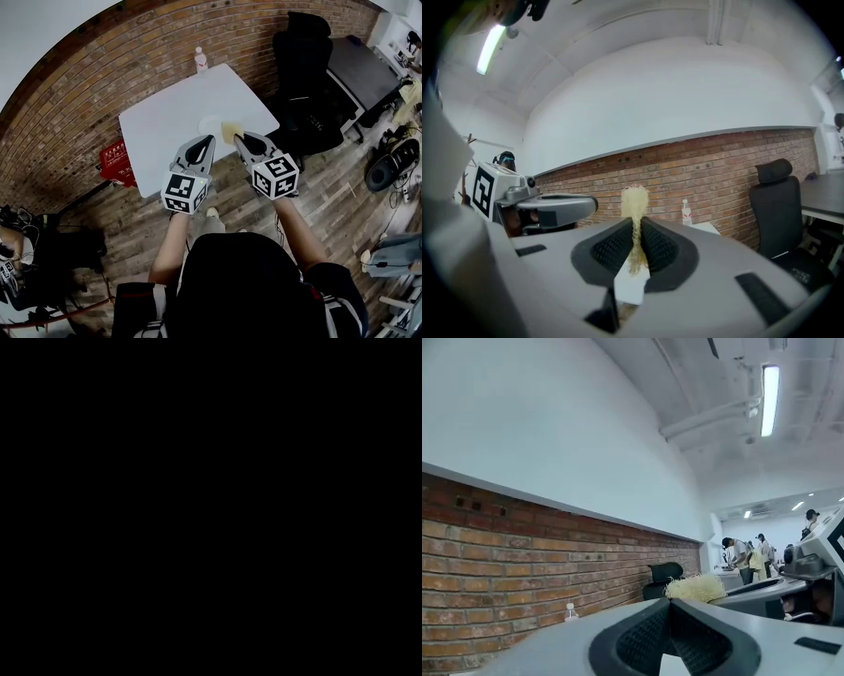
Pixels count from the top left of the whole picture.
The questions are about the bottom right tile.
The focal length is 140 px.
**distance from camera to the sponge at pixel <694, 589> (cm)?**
12.3 centimetres

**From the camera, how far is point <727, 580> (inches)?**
70.8 inches

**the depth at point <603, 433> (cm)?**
95.1 centimetres

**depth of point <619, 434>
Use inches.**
43.4 inches

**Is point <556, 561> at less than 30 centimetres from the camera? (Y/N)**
N

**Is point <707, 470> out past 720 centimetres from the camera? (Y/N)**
N

